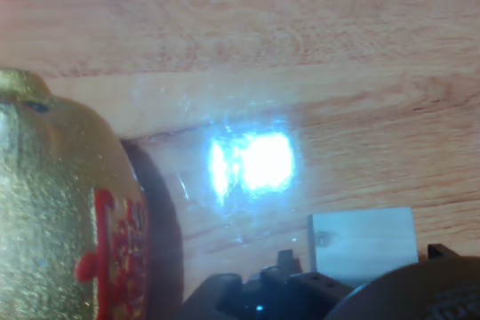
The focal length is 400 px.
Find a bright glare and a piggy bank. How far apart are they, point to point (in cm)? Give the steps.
Bright glare: pixel (268, 154), depth ≈ 25.2 cm
Piggy bank: pixel (74, 218), depth ≈ 15.0 cm
Offset in the image plane ≈ 7.1 cm
Depth offset = 25.2 − 15.0 = 10.2 cm
Total distance = √(offset in the image plane² + depth offset²) = √(7.1² + 10.2²) = 12.4 cm
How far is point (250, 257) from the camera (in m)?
0.243
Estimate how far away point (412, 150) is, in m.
0.255
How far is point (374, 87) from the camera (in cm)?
26.1
